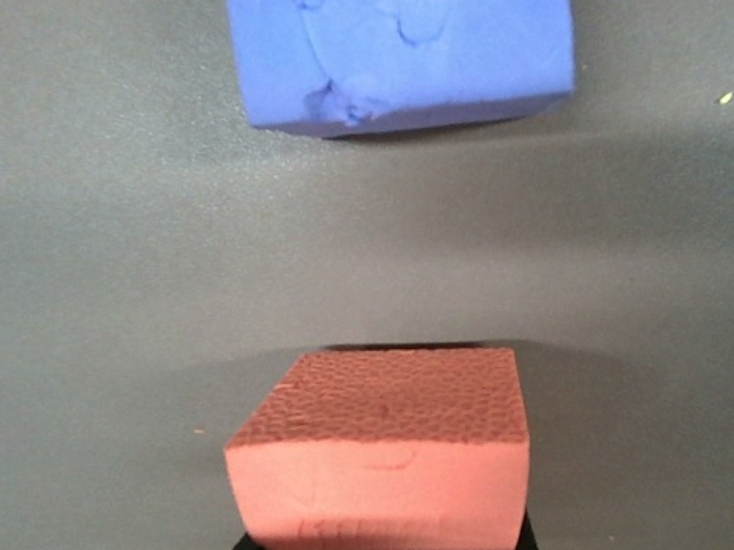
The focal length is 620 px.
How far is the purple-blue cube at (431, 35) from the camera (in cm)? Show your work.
True span ≈ 6.2 cm
Edge pixels: (231, 35), (573, 35)
Apparent span = 573 − 231 = 342 px
Depth = focal length × true span ÷ apparent span = 620 × 6.2 ÷ 342 = 11.2 cm
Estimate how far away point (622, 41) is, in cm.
16.2
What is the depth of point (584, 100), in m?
0.166
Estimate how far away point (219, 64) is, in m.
0.167
